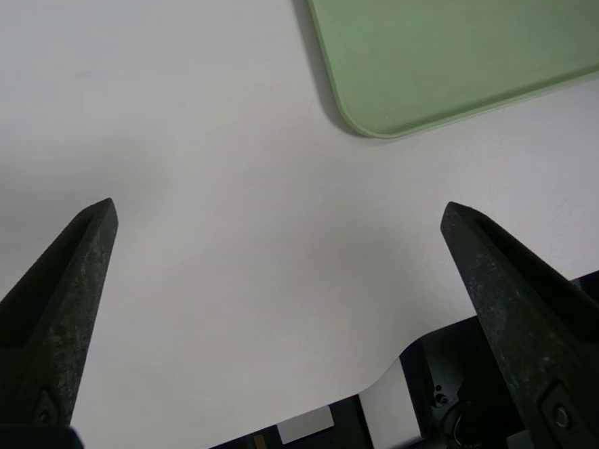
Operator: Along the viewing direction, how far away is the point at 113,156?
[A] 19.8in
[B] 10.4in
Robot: [B] 10.4in
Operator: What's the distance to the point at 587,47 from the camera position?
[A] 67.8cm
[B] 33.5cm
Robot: [B] 33.5cm
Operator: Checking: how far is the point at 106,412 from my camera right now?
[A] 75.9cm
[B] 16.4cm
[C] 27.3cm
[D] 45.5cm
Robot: [C] 27.3cm
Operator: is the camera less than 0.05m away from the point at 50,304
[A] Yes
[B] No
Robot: [B] No
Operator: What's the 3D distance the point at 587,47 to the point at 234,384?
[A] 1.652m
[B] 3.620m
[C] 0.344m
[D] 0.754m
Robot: [C] 0.344m
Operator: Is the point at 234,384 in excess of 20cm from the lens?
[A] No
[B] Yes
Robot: [B] Yes
